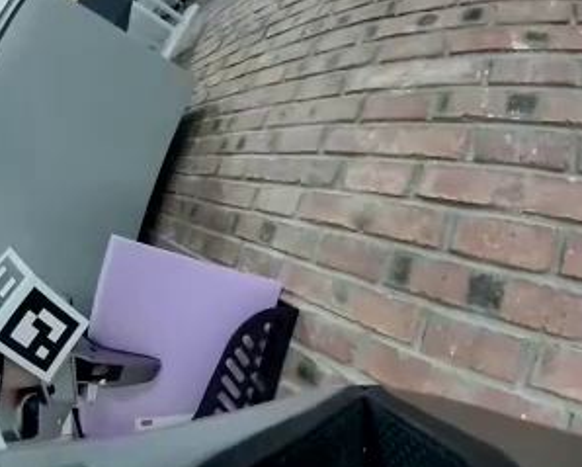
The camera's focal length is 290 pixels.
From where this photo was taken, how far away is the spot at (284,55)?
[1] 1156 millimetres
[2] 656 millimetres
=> 2
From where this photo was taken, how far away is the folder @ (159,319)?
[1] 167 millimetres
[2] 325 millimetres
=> 2
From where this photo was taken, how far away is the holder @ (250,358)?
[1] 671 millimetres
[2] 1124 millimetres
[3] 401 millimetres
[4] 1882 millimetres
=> 3
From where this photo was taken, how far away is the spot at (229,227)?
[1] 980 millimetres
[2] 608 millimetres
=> 2
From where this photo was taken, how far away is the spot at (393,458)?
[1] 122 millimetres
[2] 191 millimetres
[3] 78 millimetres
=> 3
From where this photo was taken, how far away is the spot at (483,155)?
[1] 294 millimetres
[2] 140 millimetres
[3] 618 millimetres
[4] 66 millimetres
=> 1
